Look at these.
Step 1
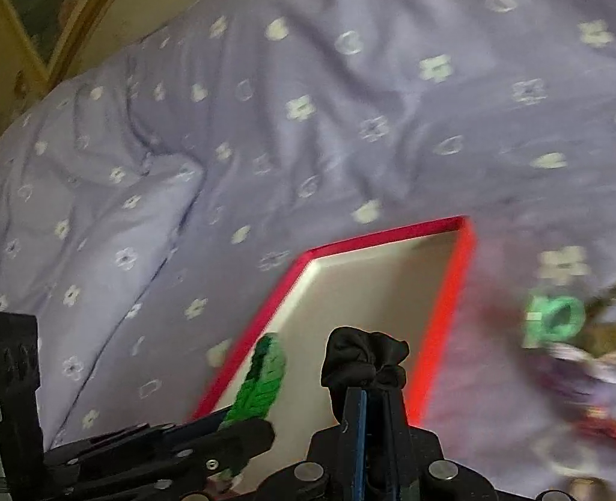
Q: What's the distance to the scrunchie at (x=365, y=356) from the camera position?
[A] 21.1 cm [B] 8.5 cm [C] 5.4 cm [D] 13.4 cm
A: D
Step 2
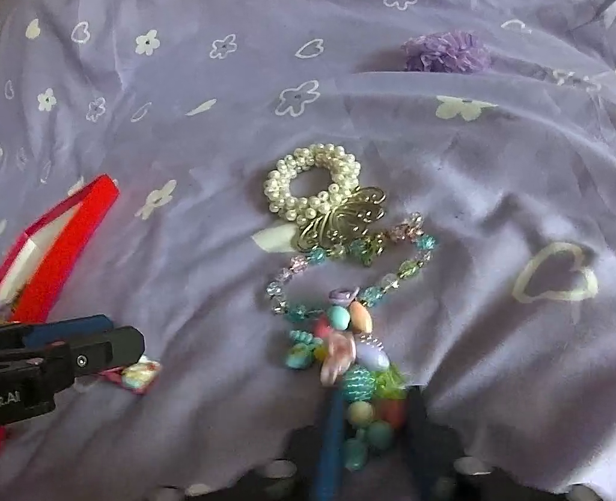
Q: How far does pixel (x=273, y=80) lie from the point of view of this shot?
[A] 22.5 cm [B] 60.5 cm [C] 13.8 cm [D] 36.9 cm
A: D
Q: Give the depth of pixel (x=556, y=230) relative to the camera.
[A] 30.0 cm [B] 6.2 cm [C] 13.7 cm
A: C
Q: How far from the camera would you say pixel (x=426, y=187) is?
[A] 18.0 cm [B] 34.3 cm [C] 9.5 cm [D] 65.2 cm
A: A
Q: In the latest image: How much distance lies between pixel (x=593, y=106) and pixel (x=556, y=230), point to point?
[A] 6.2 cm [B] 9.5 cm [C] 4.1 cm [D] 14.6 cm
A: D
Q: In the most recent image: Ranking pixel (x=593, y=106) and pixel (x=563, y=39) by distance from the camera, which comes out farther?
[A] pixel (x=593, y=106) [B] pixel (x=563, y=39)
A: B
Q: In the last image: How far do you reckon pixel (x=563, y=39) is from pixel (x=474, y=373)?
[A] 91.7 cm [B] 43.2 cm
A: B
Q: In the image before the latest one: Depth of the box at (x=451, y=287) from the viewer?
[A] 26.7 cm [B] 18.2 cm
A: A
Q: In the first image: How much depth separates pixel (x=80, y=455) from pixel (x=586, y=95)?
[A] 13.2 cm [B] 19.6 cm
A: B
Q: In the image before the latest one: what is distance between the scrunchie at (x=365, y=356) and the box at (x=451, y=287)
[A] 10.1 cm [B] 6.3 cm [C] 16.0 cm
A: C
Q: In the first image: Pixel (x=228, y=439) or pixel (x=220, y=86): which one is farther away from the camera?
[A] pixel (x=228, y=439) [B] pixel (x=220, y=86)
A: B
